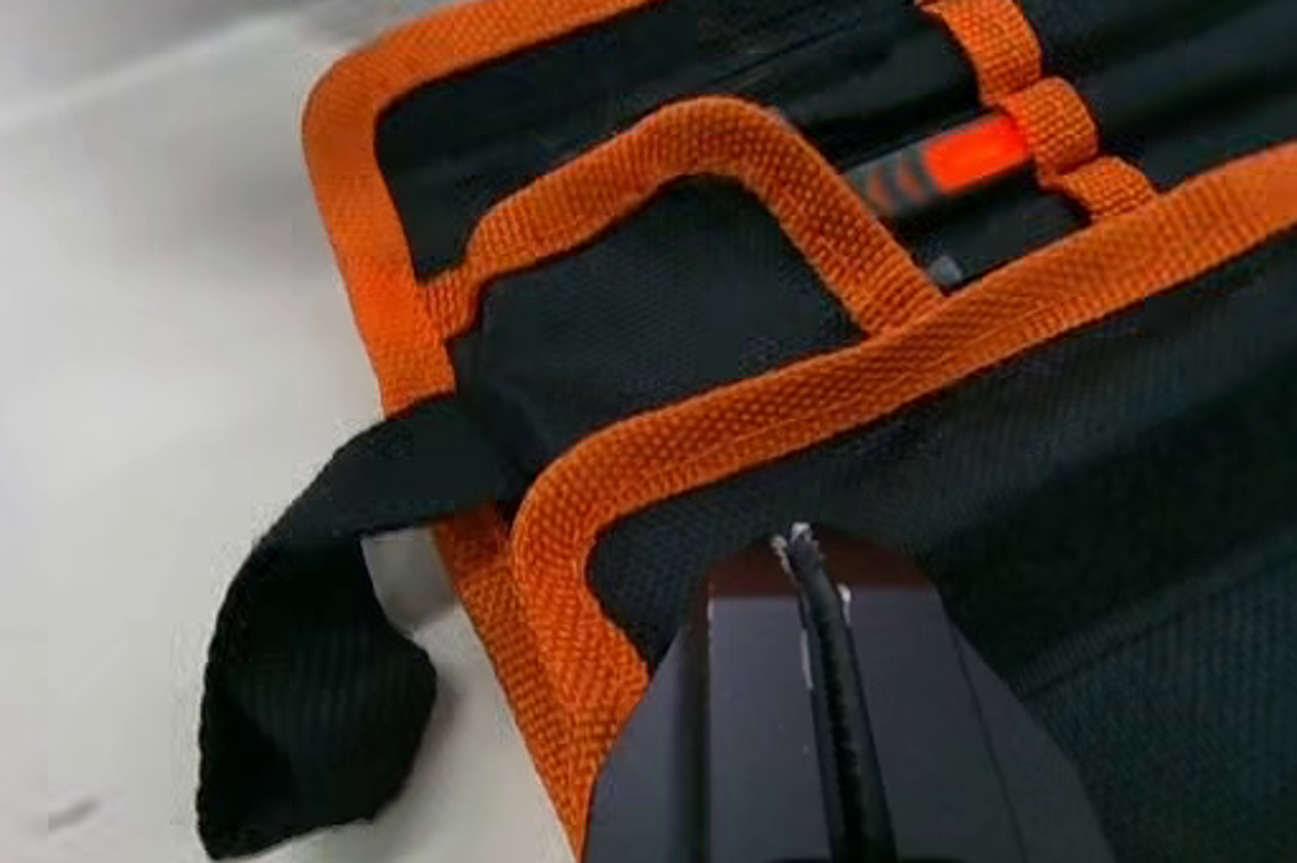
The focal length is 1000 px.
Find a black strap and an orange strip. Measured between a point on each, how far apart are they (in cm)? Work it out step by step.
Black strap: at (318, 691), depth ≈ 10.3 cm
Orange strip: at (684, 447), depth ≈ 11.0 cm
Difference in the image plane ≈ 4.6 cm
Depth difference = 11.0 - 10.3 = 0.7 cm
Distance = √(difference in the image plane² + depth difference²) = √(4.6² + 0.7²) = 4.7 cm
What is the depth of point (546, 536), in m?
0.107
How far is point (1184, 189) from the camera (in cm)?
11.9
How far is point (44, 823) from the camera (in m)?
0.104
